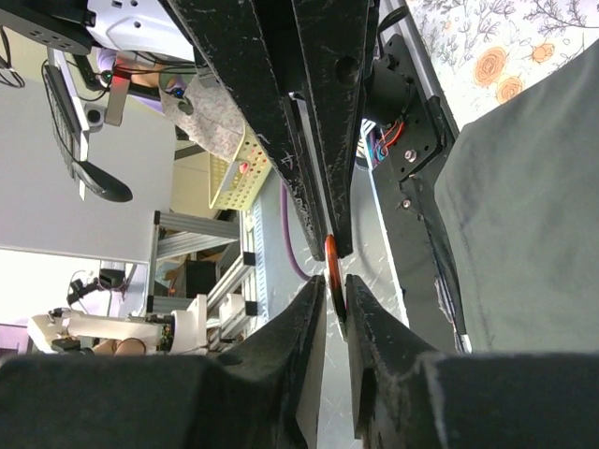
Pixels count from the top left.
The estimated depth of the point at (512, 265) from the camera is 31.9 centimeters.
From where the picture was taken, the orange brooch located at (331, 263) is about 15.5 centimeters away.
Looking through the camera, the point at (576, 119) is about 29.1 centimeters away.
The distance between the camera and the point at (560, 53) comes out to 31.5 centimeters.
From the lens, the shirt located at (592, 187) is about 27.3 centimeters away.
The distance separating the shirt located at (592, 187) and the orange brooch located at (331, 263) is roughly 23.6 centimeters.
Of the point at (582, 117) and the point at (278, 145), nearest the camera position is the point at (278, 145).
